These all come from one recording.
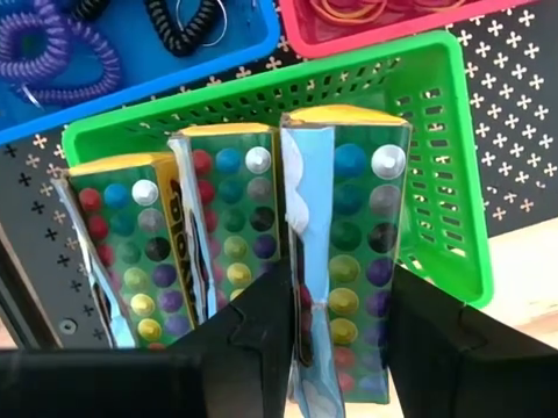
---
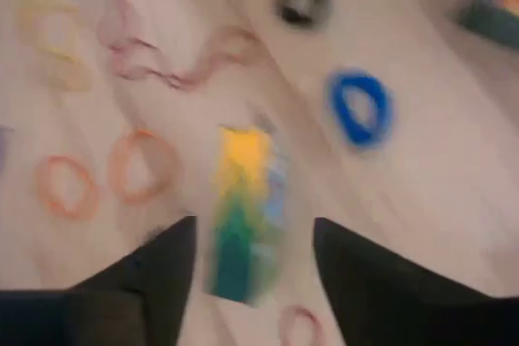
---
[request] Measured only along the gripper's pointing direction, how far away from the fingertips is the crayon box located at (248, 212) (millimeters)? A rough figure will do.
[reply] 47
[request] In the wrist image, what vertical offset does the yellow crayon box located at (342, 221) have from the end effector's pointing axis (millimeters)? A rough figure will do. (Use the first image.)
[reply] up 28
